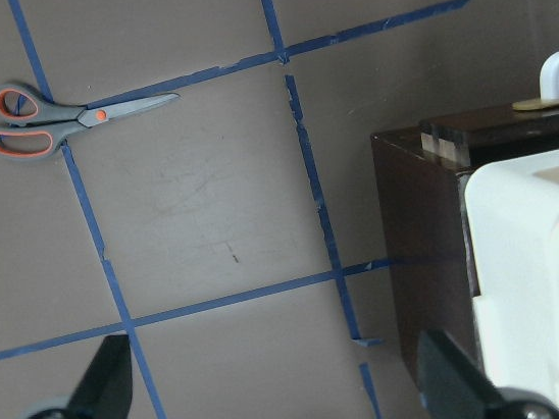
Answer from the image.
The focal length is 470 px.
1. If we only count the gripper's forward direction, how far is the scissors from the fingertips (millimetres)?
around 299 millimetres
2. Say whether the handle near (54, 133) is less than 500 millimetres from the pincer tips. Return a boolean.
true
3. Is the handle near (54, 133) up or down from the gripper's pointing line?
up
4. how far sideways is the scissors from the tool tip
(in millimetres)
218 millimetres to the left
